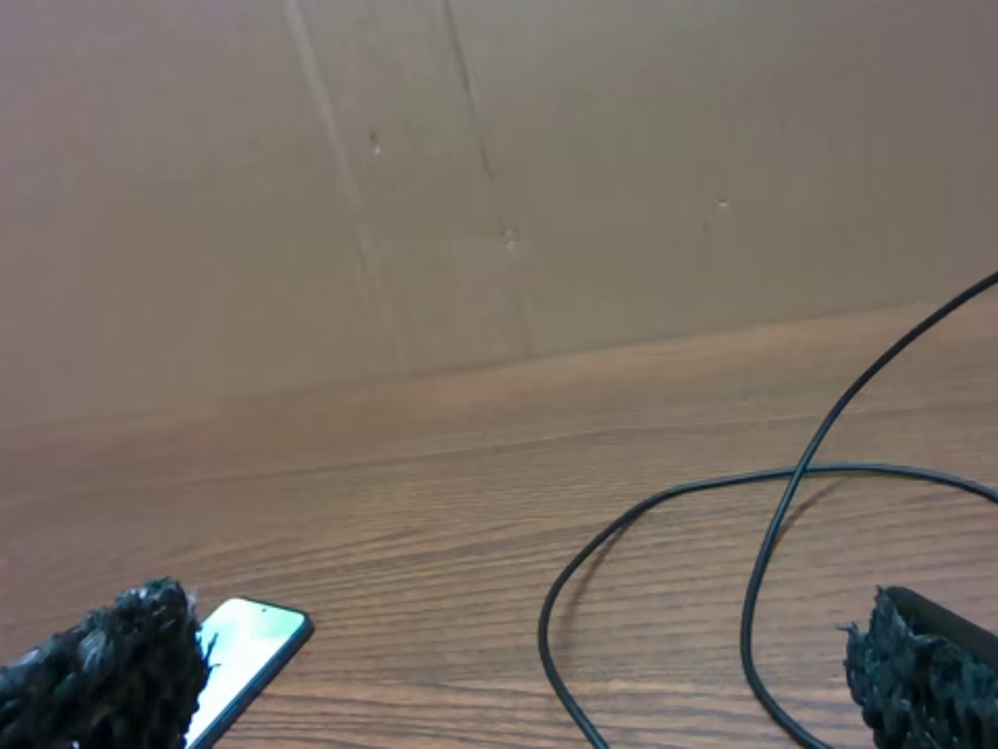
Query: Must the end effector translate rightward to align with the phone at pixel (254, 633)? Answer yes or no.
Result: No.
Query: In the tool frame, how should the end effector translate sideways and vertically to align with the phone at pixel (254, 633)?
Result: Left 0.169 m and down 0.228 m.
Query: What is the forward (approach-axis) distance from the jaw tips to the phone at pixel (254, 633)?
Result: 0.218 m.
